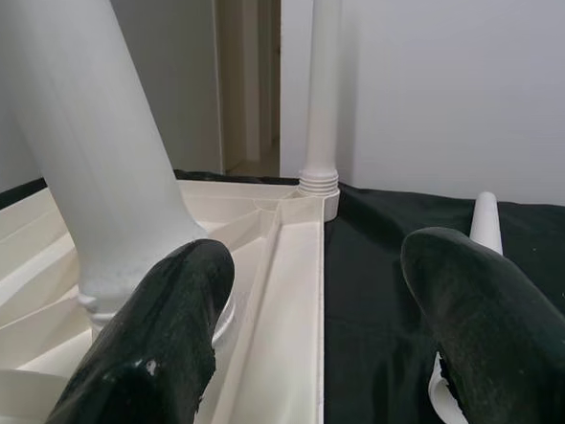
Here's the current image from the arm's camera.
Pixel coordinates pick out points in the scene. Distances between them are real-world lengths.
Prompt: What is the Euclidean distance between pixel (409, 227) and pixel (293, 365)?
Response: 266 millimetres

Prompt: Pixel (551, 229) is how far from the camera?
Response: 445 millimetres

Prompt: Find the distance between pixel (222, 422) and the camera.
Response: 186 millimetres

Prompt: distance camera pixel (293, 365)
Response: 223 millimetres

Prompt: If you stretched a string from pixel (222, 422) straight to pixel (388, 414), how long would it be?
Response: 88 millimetres

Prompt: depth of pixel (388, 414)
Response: 206 millimetres

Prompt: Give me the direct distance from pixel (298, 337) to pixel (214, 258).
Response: 172 millimetres

